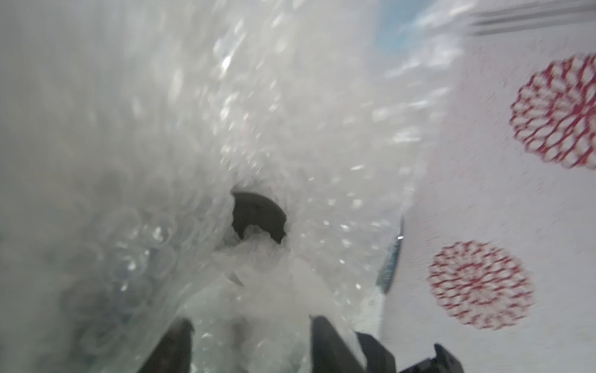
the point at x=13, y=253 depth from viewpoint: 0.059 m.
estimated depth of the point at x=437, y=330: 0.683 m.
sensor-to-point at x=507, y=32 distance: 0.640 m.
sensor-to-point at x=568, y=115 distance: 0.599 m.
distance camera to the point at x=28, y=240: 0.061 m.
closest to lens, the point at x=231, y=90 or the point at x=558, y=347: The point at x=231, y=90.
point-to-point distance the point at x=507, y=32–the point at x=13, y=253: 0.850 m.
